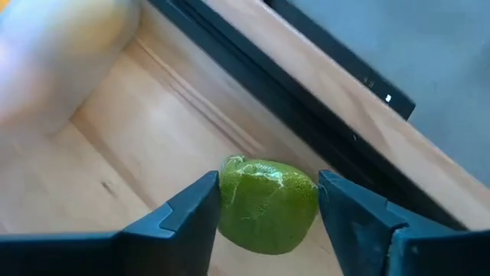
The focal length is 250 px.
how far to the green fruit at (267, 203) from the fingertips ~15 millimetres
